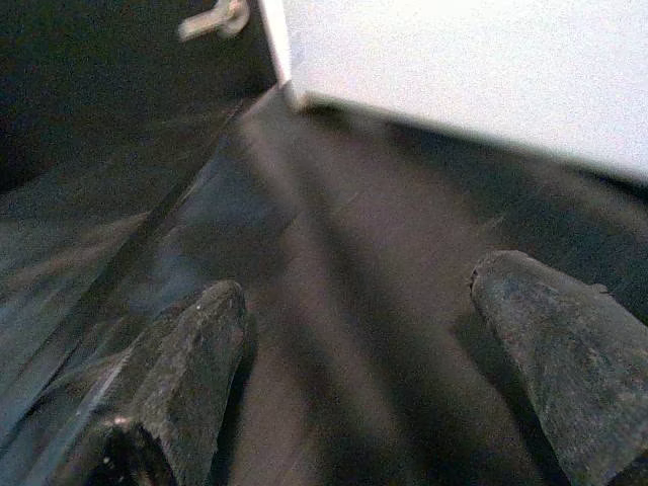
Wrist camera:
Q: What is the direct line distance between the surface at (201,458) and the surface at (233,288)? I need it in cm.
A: about 4.1 centimetres
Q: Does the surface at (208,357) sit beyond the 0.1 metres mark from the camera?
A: no
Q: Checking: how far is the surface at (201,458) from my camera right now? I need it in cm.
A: about 7.4 centimetres
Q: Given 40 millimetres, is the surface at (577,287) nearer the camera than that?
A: no
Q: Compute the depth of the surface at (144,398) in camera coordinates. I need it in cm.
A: about 6.1 centimetres
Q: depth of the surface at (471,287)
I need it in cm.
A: about 10.8 centimetres
